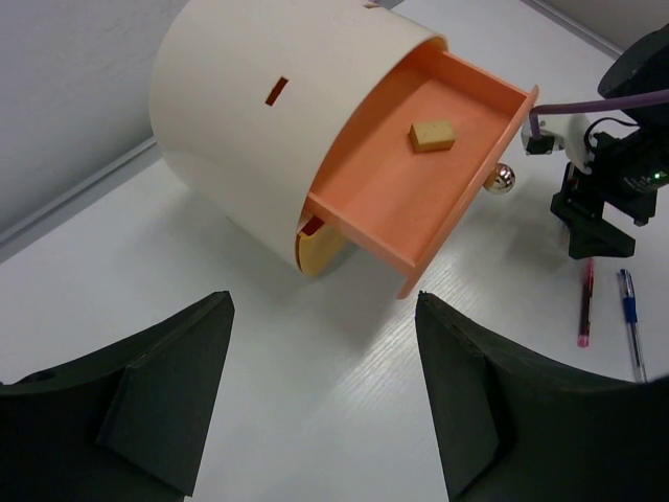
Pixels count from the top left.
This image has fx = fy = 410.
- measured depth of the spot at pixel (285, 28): 289 mm
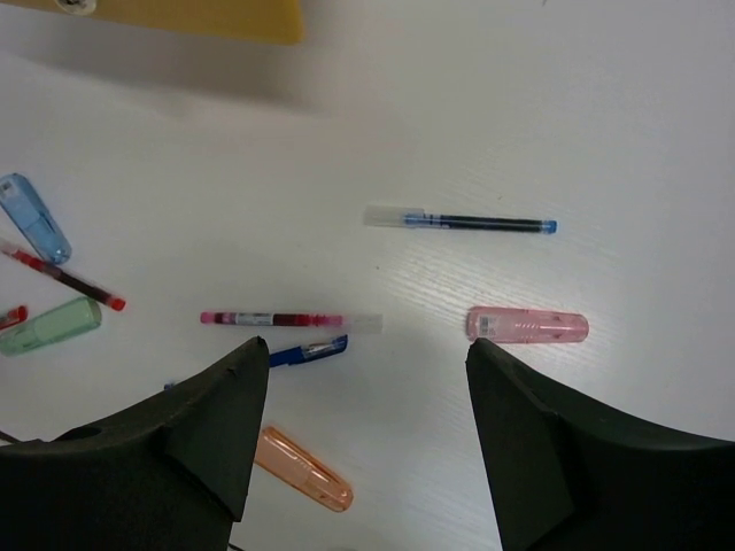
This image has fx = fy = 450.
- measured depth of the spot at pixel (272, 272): 353 mm
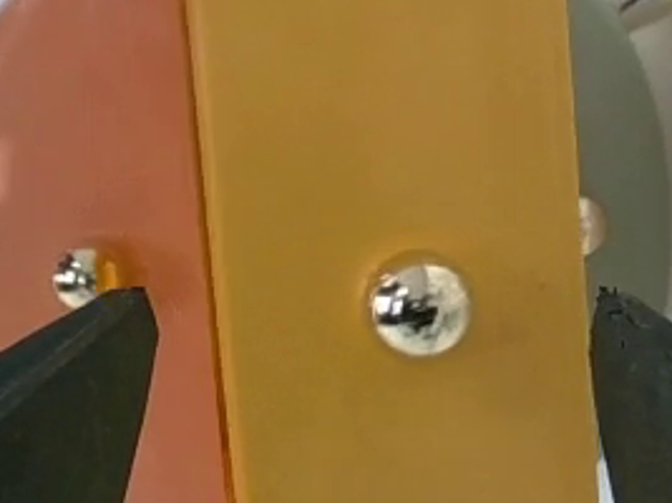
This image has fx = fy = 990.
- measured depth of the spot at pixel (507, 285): 214 mm
